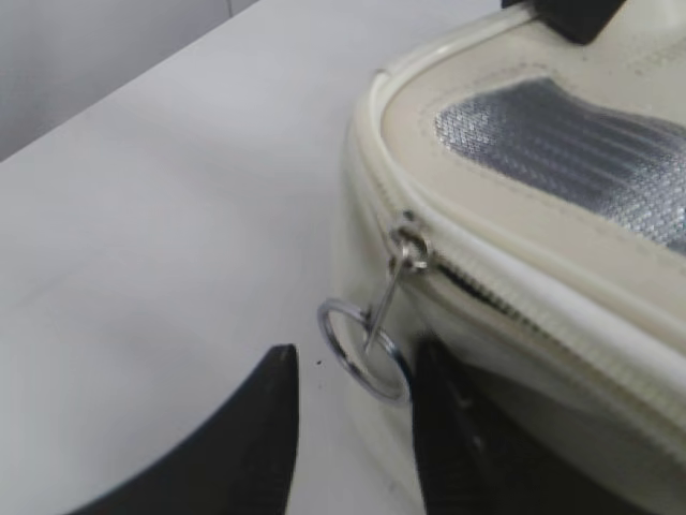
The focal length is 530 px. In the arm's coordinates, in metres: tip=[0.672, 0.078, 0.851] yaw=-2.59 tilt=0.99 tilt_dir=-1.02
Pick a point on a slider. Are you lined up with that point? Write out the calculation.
Slider: at (407, 252)
Spot straight below the gripper: (346, 486)
Error right in the image ≈ 0.009 m
Error up in the image ≈ 0.018 m
Image right, in the arm's axes = (cos(yaw), sin(yaw)) = (cos(-2.59), sin(-2.59)) = (-0.852, -0.524)
Image up, in the arm's axes = (-sin(yaw), cos(yaw)) = (0.524, -0.852)
Move = error right × image right + error up × image up = 0.009 × (-0.852, -0.524) + 0.018 × (0.524, -0.852) = (0.002, -0.020) m
New position = tip + move = (0.672, 0.078) + (0.002, -0.020) = (0.674, 0.058) m
Length of the move = √(0.002² + (-0.020)²) = 0.02010 m
Lined up (within 0.02 m)? 0.02010 ≥ 0.02, so no
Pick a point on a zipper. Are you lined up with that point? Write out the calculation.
Zipper: at (515, 295)
Spot straight below the gripper: (346, 486)
Error right in the image ≈ 0.025 m
Error up in the image ≈ 0.004 m
Image right, in the arm's axes = (cos(yaw), sin(yaw)) = (cos(-2.59), sin(-2.59)) = (-0.852, -0.524)
Image up, in the arm's axes = (-sin(yaw), cos(yaw)) = (0.524, -0.852)
Move = error right × image right + error up × image up = 0.025 × (-0.852, -0.524) + 0.004 × (0.524, -0.852) = (-0.019, -0.017) m
New position = tip + move = (0.672, 0.078) + (-0.019, -0.017) = (0.653, 0.061) m
Length of the move = √((-0.019)² + (-0.017)²) = 0.025 m
Lined up (within 0.02 m)? 0.025 ≥ 0.02, so no
